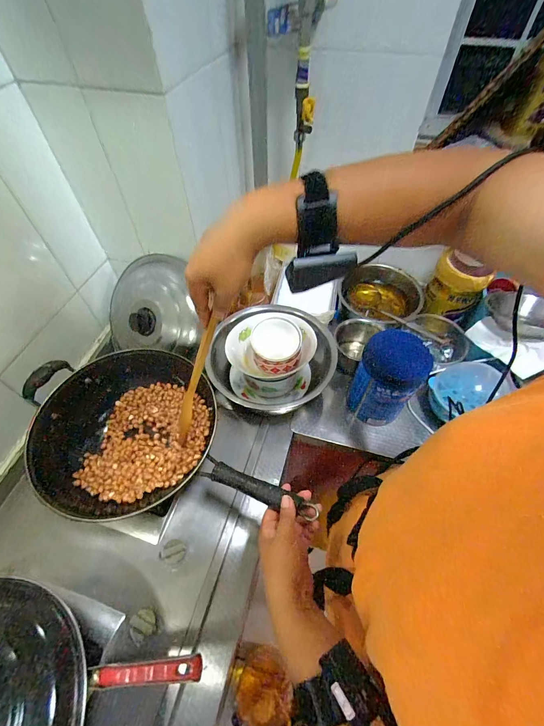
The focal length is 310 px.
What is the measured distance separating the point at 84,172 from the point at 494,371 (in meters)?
0.903

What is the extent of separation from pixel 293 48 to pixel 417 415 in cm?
82.3

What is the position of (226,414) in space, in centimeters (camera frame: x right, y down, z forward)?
(-10.4, 12.3, 71.2)

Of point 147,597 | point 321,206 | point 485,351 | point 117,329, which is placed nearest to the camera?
point 321,206

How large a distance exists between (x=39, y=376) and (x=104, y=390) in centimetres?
11.1

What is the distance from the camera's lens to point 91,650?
18.77 inches

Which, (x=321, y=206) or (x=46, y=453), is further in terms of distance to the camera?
(x=46, y=453)

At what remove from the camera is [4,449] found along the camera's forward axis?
0.609 meters

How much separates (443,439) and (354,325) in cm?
54.5

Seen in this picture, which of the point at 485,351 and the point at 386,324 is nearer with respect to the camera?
the point at 485,351

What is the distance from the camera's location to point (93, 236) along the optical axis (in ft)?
2.345

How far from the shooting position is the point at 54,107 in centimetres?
53.2

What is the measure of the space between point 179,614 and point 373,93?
3.504 feet

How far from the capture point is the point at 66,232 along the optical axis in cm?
65.9

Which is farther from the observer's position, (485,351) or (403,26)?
(485,351)

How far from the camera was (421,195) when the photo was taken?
0.330m

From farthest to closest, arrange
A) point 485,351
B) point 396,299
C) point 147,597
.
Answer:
point 396,299
point 485,351
point 147,597

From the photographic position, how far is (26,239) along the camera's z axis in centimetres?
60.6

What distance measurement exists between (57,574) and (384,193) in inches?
29.86

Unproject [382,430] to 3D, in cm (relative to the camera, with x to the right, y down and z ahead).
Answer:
(25.3, 15.9, 71.2)

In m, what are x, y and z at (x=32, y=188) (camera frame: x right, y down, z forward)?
(-0.427, -0.307, 0.578)

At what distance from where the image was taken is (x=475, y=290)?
0.729 meters

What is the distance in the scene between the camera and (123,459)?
22.65 inches
